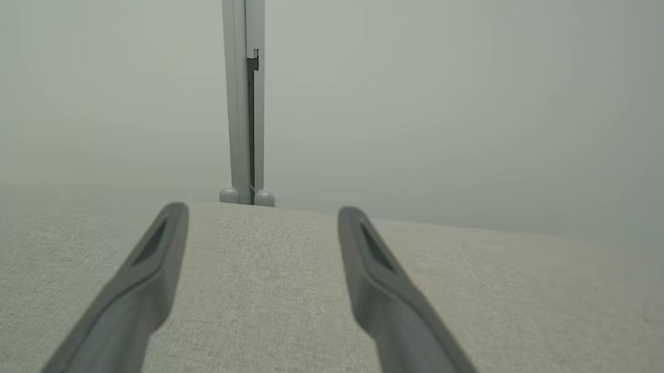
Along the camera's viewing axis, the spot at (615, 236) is 710 mm out.
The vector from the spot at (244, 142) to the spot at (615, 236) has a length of 653 mm.
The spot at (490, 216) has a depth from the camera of 711 mm.
